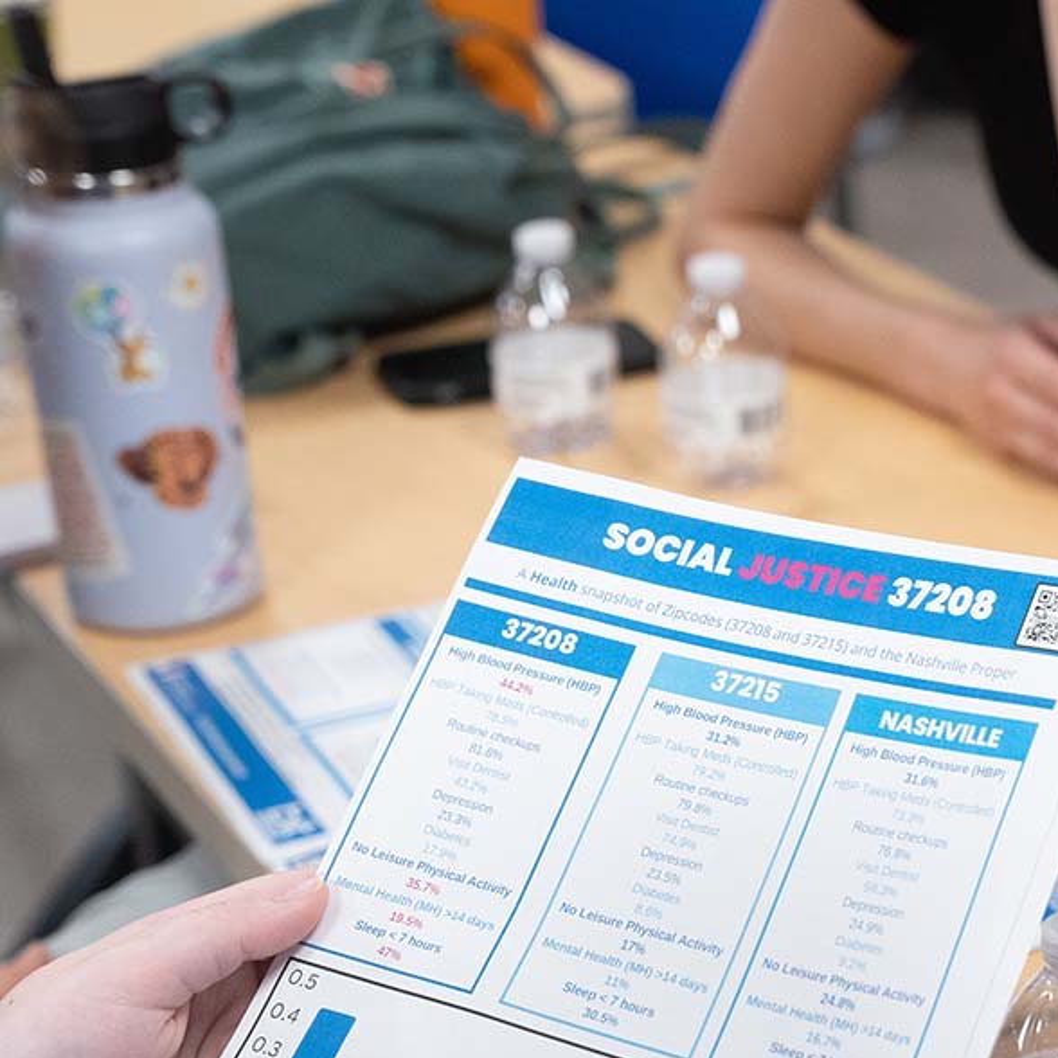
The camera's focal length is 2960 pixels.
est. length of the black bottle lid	0.09 meters.
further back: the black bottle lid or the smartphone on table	The smartphone on table.
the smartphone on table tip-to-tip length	0.15 meters.
